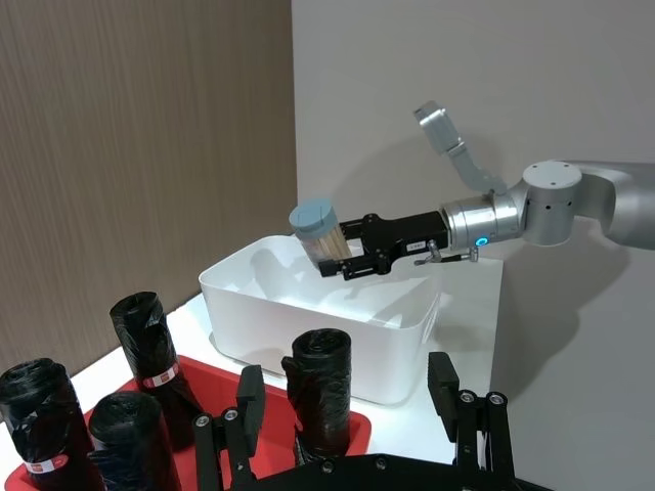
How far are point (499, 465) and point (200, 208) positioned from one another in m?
0.640

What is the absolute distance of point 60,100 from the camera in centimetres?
45.7

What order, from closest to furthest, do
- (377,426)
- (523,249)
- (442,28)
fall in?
(377,426) < (442,28) < (523,249)

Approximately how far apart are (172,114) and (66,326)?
332mm

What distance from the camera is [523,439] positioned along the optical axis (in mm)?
979

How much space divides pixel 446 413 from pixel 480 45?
0.756m

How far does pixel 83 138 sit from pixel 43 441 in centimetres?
35.3

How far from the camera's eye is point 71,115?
469 millimetres

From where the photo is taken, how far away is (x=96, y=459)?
0.227 meters

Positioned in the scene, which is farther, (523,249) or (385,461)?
(523,249)

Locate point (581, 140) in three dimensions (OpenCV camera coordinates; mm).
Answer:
(456, -181, 722)

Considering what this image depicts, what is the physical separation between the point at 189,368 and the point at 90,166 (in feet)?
0.931

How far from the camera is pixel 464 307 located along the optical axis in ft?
2.270

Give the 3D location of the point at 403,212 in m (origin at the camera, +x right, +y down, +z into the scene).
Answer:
(0.165, -0.063, 0.901)

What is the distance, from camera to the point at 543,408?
0.932 meters

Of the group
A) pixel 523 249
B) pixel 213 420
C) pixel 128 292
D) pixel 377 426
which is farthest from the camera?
pixel 523 249

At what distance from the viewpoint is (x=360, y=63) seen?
2.730 feet

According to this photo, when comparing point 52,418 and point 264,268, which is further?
point 264,268

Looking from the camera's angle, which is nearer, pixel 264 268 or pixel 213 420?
pixel 213 420

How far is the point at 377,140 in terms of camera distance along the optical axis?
2.858 ft

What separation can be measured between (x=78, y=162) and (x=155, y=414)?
1.218 feet

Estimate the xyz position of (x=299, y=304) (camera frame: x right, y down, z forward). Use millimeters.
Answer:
(-51, 107, 677)

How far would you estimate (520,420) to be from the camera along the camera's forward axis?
3.171 feet
